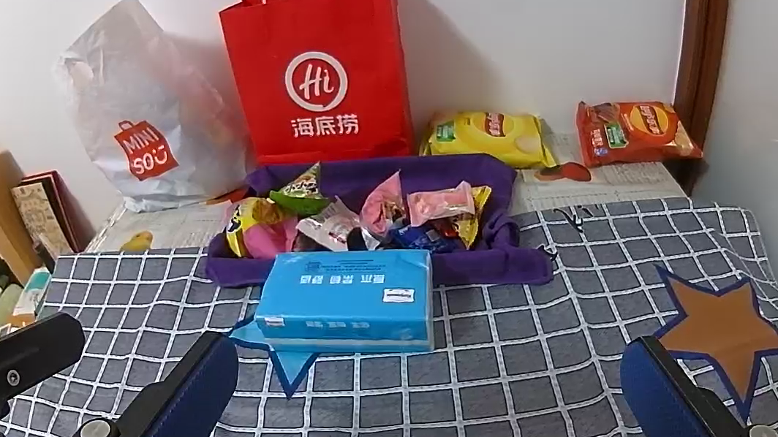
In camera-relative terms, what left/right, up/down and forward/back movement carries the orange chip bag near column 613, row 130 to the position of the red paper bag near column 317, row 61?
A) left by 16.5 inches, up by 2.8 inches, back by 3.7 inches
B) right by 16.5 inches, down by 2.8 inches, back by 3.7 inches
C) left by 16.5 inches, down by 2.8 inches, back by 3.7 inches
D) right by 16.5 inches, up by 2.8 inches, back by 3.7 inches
A
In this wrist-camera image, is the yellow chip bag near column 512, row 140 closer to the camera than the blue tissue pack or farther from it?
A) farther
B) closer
A
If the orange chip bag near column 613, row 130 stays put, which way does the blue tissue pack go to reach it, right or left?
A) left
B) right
B
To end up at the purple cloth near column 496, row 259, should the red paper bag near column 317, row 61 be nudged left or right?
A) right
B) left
A
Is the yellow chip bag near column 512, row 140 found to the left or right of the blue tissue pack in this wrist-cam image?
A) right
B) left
A
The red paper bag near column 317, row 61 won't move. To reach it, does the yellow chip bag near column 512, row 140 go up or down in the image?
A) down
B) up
B
